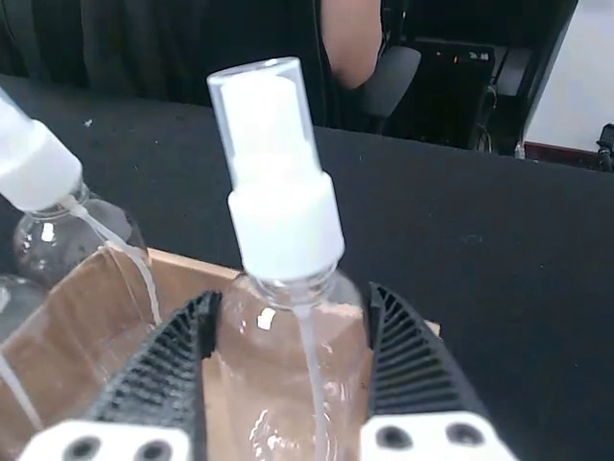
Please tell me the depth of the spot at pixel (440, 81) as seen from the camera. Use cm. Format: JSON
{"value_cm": 141.9}
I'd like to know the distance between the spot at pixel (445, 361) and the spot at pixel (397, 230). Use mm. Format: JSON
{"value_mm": 168}
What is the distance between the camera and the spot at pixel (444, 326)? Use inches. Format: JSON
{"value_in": 8.4}
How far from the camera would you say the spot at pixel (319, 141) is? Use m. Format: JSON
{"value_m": 0.325}
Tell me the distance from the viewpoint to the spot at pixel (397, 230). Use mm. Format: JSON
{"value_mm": 258}
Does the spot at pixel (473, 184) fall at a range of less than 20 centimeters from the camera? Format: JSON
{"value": false}
